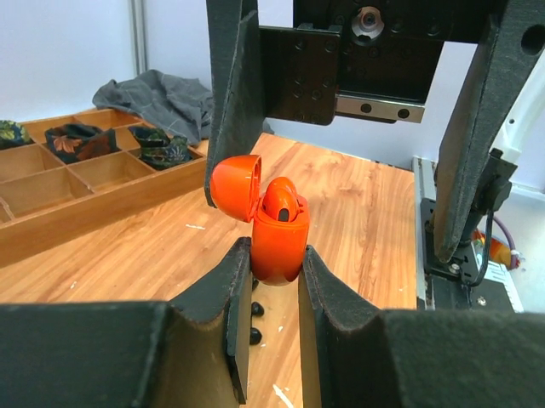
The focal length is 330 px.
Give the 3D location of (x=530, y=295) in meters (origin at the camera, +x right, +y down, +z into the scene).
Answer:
(0.330, 0.115, 0.428)

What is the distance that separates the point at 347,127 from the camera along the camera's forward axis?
791mm

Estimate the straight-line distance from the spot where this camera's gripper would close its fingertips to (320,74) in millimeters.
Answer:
90

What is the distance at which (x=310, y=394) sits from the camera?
0.09 metres

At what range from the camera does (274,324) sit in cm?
33.8

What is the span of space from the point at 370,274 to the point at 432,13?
33.2cm

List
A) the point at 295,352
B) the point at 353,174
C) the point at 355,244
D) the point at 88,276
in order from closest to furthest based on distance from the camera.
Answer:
the point at 295,352
the point at 88,276
the point at 355,244
the point at 353,174

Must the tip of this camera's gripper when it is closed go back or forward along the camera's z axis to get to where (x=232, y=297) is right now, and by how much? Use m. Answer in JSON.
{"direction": "back", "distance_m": 0.065}

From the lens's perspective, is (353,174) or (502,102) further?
(353,174)

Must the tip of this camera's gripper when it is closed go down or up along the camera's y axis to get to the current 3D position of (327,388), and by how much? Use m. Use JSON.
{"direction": "down", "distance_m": 0.018}

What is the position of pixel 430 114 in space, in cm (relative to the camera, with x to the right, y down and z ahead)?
(33.3, -20.3, 72.1)

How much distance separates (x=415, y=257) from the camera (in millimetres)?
462

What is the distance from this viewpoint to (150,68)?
0.88 meters

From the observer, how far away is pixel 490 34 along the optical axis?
117mm

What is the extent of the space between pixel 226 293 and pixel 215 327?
1.00 inches

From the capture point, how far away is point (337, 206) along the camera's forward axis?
1.778ft

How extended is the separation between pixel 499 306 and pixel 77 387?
47.9 cm

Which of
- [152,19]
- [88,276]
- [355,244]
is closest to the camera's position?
[88,276]

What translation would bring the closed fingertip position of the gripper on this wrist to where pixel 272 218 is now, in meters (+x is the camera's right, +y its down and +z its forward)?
(-0.001, -0.015, -0.036)

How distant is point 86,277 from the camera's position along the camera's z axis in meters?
0.35

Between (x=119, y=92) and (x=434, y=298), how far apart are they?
0.65 m

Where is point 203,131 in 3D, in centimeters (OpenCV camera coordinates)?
(-15.0, -15.4, 67.7)

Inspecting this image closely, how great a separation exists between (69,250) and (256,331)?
0.24 meters

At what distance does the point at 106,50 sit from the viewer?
760 mm

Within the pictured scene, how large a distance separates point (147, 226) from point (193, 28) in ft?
1.88

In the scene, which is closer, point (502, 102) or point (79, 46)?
point (502, 102)

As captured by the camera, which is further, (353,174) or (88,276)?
(353,174)
